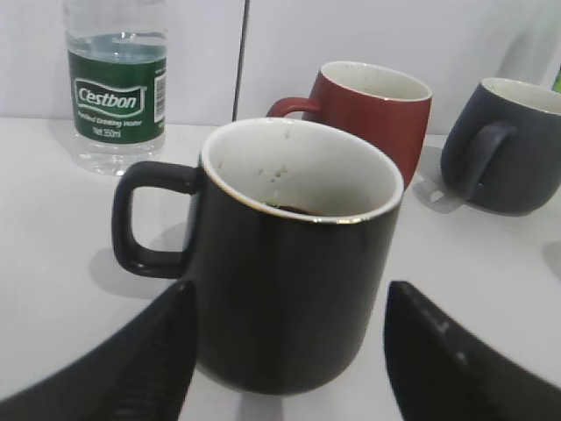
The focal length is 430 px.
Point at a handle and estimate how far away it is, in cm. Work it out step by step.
Location: (287, 105)
Edges: (270, 109), (318, 103)
Span in pixels = sqrt((318 - 270)^2 + (109 - 103)^2) = 48 px
Actual span ≈ 3.2 cm
Depth = focal length * actual span / span in pixels = 430 * 3.2 / 48 = 28.7 cm
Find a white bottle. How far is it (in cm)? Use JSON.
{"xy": [116, 37], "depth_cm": 25.5}
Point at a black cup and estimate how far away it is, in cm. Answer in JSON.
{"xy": [501, 153], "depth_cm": 31.4}
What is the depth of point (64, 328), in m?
0.187
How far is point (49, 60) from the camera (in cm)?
32.9
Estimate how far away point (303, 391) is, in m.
0.178
